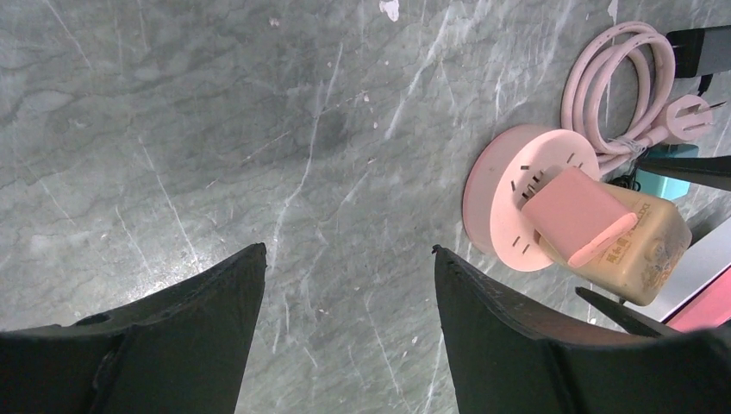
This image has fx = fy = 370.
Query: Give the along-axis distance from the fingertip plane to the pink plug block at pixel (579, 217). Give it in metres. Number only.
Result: 0.046
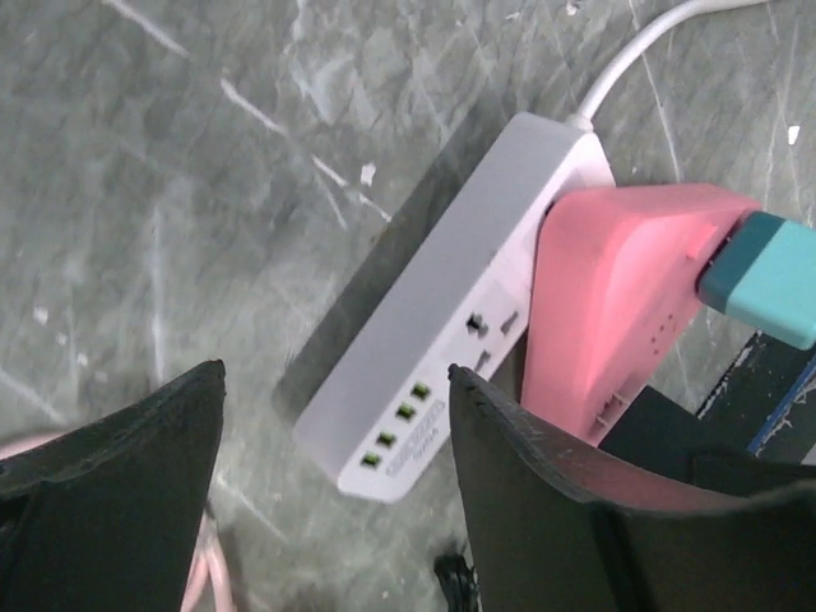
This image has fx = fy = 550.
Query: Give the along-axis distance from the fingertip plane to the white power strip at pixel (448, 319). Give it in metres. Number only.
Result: 0.040
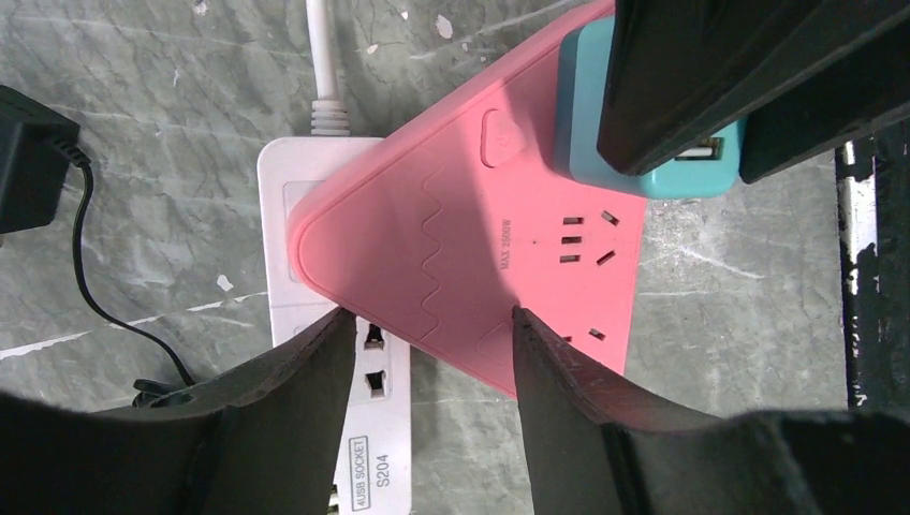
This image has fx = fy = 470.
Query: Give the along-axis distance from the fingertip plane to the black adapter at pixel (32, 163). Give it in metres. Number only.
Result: 0.061
